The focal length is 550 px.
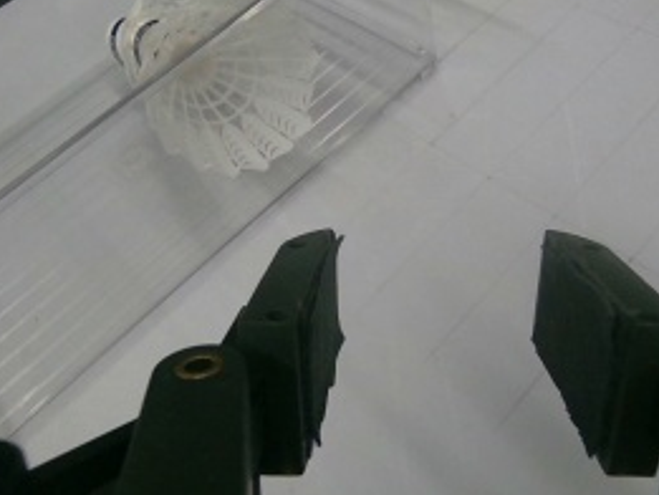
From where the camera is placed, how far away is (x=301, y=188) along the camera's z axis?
0.755 ft

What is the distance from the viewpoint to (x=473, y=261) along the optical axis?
0.191 m

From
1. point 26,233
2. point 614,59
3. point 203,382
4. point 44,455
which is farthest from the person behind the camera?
point 26,233

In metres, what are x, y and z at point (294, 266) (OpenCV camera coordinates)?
(-0.006, 0.003, 0.094)

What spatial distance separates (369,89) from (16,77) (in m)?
0.208

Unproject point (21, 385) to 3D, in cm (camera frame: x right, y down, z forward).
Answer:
(-11.2, 5.1, 21.4)

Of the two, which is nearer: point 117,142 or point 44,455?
point 44,455

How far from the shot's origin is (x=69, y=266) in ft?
0.782

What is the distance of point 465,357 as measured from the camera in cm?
17.3

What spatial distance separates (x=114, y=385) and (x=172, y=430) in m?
0.154

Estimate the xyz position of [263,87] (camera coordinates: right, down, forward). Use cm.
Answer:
(-2.5, -6.4, 22.5)

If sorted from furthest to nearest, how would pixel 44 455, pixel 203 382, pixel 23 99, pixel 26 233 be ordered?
pixel 23 99
pixel 26 233
pixel 44 455
pixel 203 382

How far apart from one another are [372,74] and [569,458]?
18.0 cm

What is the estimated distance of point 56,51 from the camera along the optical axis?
0.331 meters

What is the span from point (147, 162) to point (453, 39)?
0.498ft

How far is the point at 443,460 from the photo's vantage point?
15.9cm

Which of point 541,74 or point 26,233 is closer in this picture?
point 541,74

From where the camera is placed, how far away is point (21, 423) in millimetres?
206

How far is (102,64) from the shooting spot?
12.29 inches

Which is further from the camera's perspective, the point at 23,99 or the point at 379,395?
the point at 23,99

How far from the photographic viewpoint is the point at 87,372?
0.689 ft

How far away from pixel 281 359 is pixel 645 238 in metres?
0.153

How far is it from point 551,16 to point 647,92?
6.3 centimetres
